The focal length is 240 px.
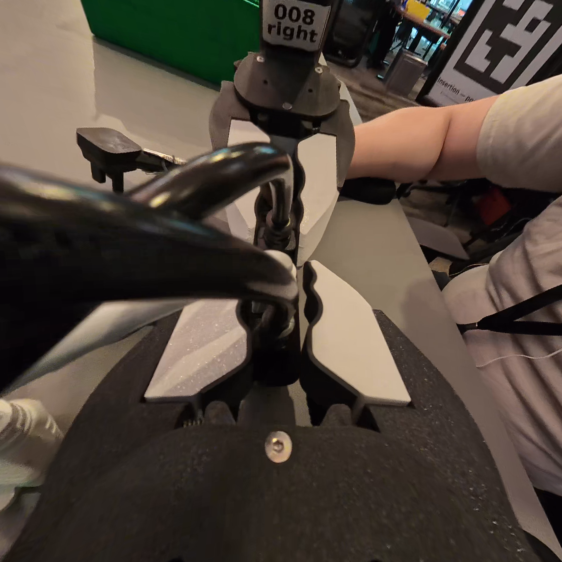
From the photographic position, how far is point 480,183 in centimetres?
171.0

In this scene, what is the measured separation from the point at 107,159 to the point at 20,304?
19.2 centimetres

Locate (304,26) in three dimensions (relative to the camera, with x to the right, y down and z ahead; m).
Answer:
(0.015, -0.160, 0.148)

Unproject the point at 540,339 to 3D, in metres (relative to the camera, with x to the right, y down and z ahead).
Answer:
(0.290, 0.065, 0.264)

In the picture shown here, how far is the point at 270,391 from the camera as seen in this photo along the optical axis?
0.524 feet

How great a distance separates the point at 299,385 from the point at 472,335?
0.995ft

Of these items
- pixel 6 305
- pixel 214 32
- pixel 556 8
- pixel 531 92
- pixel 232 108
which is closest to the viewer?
pixel 6 305

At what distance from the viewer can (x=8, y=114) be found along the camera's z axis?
217 millimetres

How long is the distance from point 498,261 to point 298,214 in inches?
13.93

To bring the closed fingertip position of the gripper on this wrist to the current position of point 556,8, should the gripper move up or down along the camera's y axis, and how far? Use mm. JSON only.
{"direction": "up", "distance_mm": 503}

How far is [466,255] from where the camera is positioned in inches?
21.70

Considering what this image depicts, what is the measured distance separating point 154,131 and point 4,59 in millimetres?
170

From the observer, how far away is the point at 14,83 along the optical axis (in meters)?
0.240

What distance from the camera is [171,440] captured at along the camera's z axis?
50 millimetres

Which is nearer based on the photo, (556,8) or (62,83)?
(62,83)

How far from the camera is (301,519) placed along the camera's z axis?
40mm

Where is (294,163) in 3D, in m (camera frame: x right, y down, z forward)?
(0.009, -0.078, 0.155)

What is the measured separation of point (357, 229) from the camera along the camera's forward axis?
288 mm

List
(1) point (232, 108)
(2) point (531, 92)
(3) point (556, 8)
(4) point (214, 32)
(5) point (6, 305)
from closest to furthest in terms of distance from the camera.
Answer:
1. (5) point (6, 305)
2. (1) point (232, 108)
3. (2) point (531, 92)
4. (4) point (214, 32)
5. (3) point (556, 8)

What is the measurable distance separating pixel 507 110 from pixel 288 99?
11.33 inches

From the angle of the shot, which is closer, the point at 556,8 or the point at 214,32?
the point at 214,32

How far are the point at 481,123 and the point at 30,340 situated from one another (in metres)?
0.426

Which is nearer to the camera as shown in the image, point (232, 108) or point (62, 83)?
point (232, 108)

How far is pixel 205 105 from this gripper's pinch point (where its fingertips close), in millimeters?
324

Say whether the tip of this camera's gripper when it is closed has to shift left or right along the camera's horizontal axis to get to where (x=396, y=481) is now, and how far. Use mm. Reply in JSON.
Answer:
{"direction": "right", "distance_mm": 23}

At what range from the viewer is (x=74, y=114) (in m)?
0.243

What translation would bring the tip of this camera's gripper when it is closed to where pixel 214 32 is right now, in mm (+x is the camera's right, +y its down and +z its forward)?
(-90, -328, 175)
